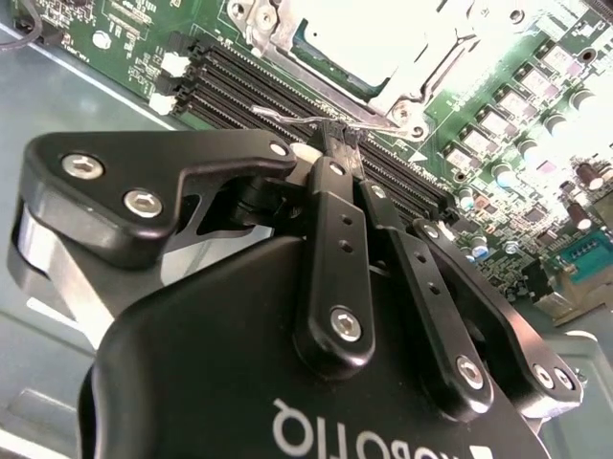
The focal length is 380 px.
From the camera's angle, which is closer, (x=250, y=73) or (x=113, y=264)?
(x=113, y=264)

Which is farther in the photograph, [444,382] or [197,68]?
[197,68]

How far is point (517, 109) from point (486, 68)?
0.071 feet

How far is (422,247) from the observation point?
0.11 meters

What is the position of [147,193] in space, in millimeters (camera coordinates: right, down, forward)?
(-32, -7, 77)

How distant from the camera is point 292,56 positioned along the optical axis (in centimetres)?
16.3

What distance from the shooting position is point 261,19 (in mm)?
155

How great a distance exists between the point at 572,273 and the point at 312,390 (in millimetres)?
194

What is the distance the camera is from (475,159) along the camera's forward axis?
178 mm

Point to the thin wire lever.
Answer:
(266, 111)

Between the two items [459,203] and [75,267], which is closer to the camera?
[75,267]

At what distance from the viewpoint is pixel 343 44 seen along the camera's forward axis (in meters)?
0.15

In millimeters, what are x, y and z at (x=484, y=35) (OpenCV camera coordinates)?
(69, -74, 145)

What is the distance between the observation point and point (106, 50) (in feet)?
0.59

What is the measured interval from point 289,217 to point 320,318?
57 mm

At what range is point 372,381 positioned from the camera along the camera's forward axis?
71mm

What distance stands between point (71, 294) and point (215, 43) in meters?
0.13

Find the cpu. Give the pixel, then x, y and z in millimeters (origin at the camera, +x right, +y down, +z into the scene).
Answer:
[374, 49], at (28, -72, 152)

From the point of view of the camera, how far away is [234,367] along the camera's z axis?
0.06 m
